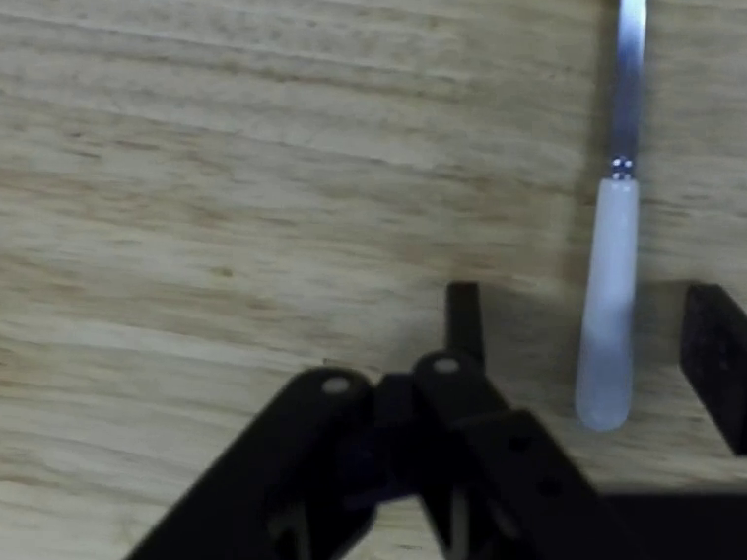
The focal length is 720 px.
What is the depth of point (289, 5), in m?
0.153
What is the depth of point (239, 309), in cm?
17.3
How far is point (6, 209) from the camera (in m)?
0.168
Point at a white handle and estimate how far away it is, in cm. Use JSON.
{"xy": [604, 369], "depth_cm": 16.6}
